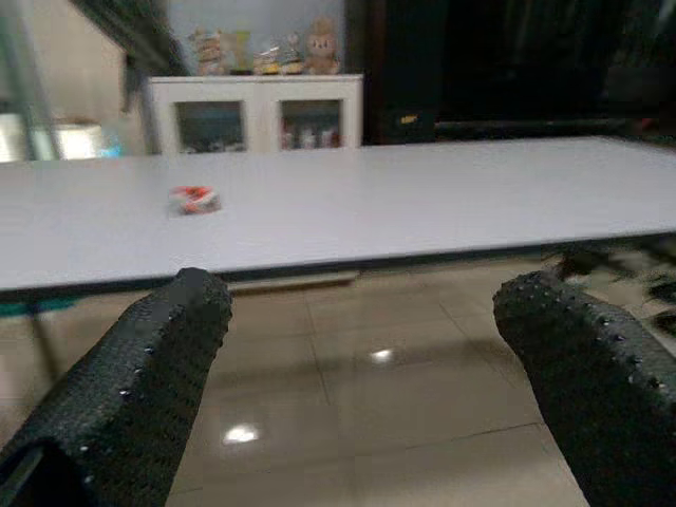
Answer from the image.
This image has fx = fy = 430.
The depth of the small red wrapper near (192, 196) is 67 centimeters.
In terms of distance to the camera, between the spot at pixel (348, 113) and the spot at pixel (540, 401) the larger belongs to the spot at pixel (348, 113).
Measured from the camera, the farther of the spot at pixel (295, 258) and the spot at pixel (181, 435) is the spot at pixel (295, 258).
